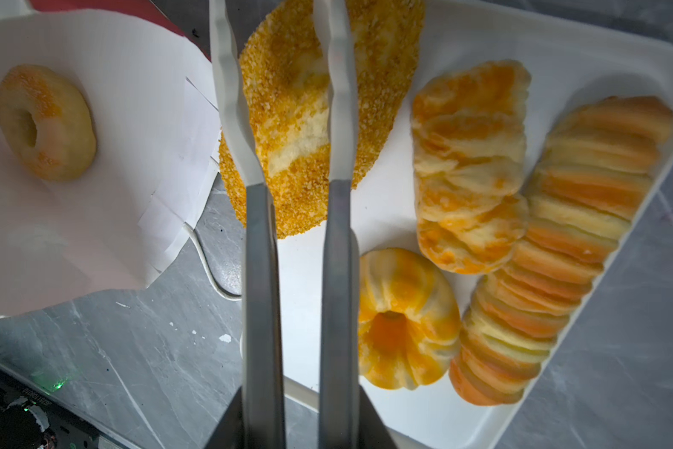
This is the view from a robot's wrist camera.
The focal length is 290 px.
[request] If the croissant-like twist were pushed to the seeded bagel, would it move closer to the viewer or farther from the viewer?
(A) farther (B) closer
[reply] A
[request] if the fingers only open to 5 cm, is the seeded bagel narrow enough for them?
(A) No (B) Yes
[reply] A
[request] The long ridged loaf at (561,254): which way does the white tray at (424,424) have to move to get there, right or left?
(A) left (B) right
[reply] B
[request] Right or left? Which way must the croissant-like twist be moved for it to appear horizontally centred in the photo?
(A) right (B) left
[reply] B
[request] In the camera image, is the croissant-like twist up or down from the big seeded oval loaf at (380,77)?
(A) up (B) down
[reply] B
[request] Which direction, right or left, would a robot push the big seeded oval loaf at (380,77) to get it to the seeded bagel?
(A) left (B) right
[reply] A
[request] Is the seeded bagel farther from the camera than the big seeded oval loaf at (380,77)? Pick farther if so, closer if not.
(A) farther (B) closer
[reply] A
